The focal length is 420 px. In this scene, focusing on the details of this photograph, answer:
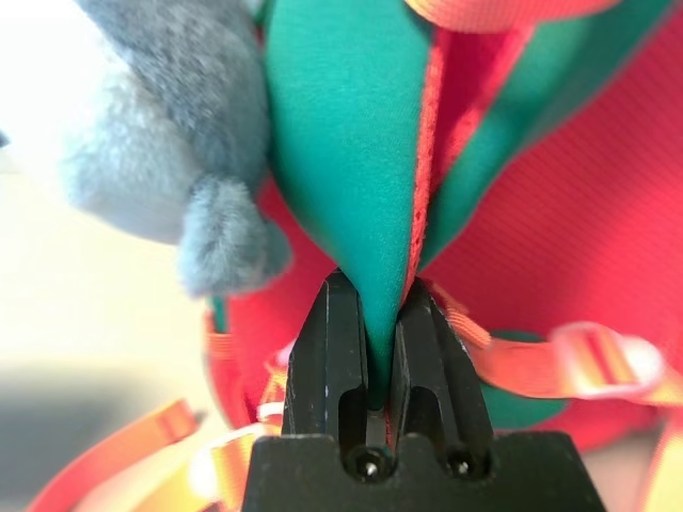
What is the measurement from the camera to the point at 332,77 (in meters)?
0.092

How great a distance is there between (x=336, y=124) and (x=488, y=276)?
82 mm

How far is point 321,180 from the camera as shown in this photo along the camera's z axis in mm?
100

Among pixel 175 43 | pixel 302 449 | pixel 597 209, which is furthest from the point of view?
pixel 597 209

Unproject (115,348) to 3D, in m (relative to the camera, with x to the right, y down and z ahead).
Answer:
(-0.163, 0.070, 0.314)

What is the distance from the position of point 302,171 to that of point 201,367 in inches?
8.93

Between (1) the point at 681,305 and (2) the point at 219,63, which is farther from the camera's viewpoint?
(1) the point at 681,305

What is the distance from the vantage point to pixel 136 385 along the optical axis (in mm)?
283

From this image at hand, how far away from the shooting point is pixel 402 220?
93mm

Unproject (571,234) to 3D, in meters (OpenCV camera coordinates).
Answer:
(0.079, -0.007, 0.139)

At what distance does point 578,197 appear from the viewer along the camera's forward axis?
0.133 m

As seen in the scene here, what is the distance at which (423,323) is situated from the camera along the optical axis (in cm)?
9.6

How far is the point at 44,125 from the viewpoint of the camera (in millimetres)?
80

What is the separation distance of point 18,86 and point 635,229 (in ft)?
0.567

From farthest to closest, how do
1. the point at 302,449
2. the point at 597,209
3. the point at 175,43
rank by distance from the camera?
1. the point at 597,209
2. the point at 175,43
3. the point at 302,449

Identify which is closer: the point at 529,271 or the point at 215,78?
the point at 215,78

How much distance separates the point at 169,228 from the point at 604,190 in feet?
0.420

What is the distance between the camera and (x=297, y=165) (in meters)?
0.103

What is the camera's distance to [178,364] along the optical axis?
294 mm

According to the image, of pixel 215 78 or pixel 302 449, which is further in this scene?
pixel 215 78

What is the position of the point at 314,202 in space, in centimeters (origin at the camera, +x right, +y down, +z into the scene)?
(-0.5, -1.3, 10.5)

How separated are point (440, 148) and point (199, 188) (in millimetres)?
55
